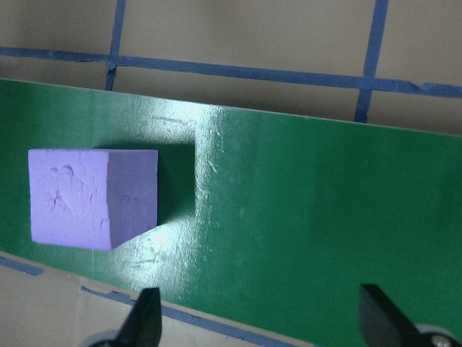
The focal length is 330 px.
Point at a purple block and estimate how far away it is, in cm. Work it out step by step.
Location: (94, 196)
Edges: (91, 248), (93, 149)
Size in the image = √((93 − 91)² + (248 − 149)²) = 99 px
Real size ≈ 5.9 cm
Depth = focal length × real size ÷ size in the image = 330 × 5.9 ÷ 99 = 19.7 cm
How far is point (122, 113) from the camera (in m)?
0.242
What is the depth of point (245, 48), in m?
0.293
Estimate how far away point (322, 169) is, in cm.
21.0
